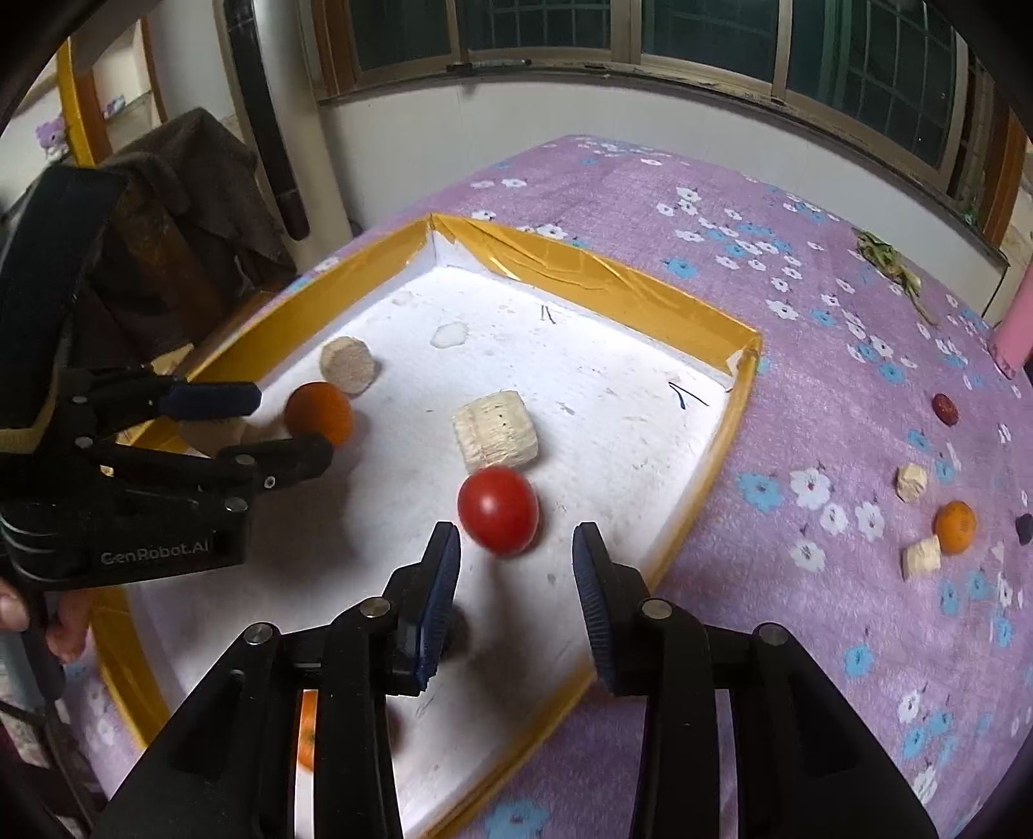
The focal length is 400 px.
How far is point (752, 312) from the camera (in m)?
0.227
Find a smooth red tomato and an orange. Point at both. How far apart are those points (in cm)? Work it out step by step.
Smooth red tomato: pixel (496, 496), depth ~ 13.3 cm
Orange: pixel (317, 409), depth ~ 15.7 cm
Gap in the image plane ~ 8.5 cm
Depth gap = 15.7 - 13.3 = 2.4 cm
Straight-line distance = sqrt(gap in the image plane**2 + depth gap**2) = sqrt(8.5**2 + 2.4**2) = 8.8 cm
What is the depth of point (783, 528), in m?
0.141
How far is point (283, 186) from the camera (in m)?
1.189
